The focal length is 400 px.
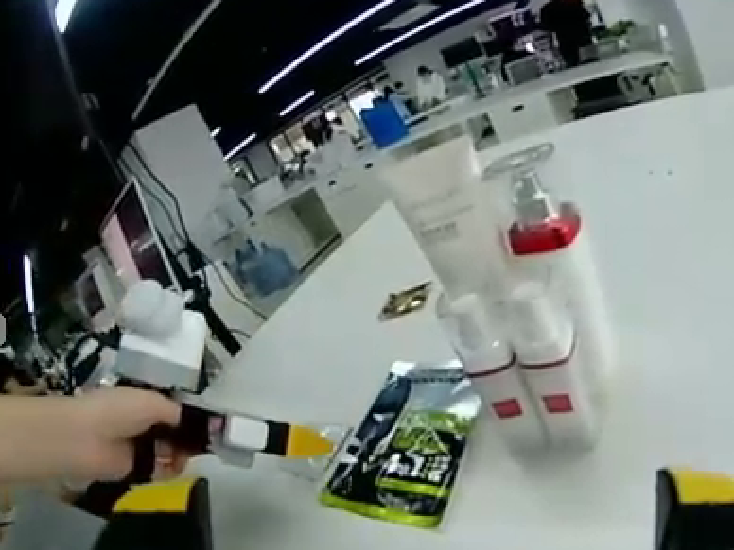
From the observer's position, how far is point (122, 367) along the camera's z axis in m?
0.234

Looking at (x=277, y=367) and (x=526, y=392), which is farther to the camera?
(x=277, y=367)

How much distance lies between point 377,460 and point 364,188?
2.754 m

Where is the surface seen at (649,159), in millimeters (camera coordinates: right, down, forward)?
(433, -194, 489)

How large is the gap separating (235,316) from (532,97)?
2247 millimetres

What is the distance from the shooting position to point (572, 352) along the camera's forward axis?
0.562 feet

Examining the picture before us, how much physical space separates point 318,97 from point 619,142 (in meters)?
5.298

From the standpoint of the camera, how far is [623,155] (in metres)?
0.556

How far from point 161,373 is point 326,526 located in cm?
16.2

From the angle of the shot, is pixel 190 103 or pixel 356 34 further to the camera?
pixel 356 34

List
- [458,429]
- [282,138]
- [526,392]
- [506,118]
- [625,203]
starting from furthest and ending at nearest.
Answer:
[282,138]
[506,118]
[625,203]
[458,429]
[526,392]

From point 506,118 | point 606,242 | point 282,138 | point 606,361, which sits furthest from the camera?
point 282,138

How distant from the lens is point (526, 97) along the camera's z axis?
2051mm

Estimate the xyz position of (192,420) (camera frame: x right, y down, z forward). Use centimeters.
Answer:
(-12.4, 9.6, 24.2)

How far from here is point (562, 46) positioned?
293.6 centimetres

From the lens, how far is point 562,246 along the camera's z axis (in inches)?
7.25

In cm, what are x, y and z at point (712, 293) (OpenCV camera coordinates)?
(26.7, 1.0, 22.4)

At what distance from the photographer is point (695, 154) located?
424mm

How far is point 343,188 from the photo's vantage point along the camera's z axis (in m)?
3.010

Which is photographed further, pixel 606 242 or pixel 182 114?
pixel 182 114

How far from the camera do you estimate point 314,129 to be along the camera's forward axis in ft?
17.145

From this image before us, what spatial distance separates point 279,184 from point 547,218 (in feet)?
12.770

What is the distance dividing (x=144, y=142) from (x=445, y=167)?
4701 mm
